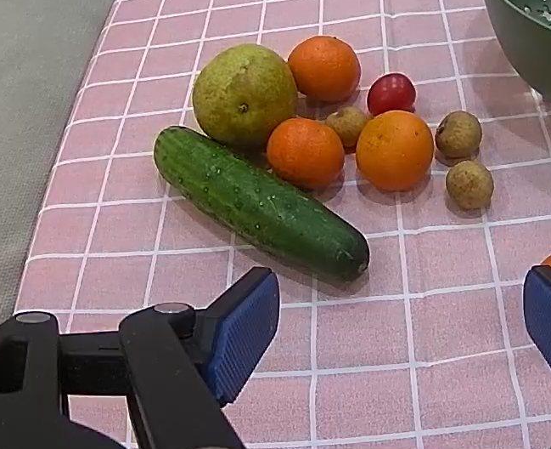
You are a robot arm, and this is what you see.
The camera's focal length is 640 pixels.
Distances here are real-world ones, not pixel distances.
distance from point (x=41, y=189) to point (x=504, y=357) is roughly 327mm
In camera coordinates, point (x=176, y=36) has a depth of 484mm.
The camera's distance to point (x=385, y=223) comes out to 340mm.
